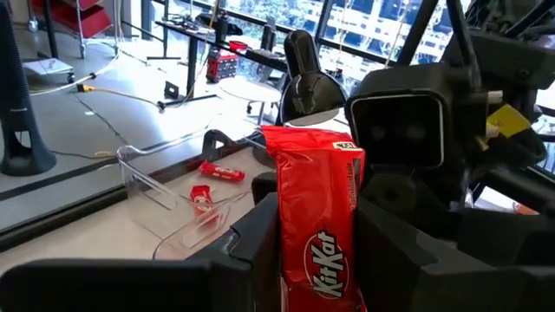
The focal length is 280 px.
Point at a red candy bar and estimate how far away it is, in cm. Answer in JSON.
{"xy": [211, 170], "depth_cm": 54.4}
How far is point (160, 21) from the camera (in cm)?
270.3
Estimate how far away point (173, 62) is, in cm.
397.7
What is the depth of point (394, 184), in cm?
14.5
